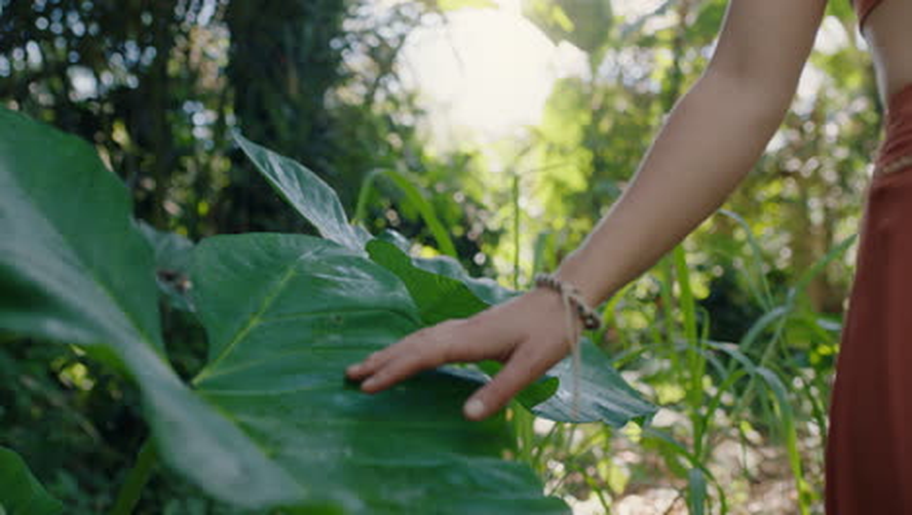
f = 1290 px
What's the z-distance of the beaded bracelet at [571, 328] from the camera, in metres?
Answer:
Roughly 0.943 metres
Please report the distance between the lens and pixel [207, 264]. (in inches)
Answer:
Roughly 37.6 inches
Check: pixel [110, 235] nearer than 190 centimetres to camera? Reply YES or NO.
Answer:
YES
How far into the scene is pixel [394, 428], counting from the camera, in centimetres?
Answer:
Roughly 89.2 centimetres
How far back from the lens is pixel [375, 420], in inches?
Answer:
Roughly 35.1 inches
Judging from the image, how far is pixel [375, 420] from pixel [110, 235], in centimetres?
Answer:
Roughly 22.0 centimetres
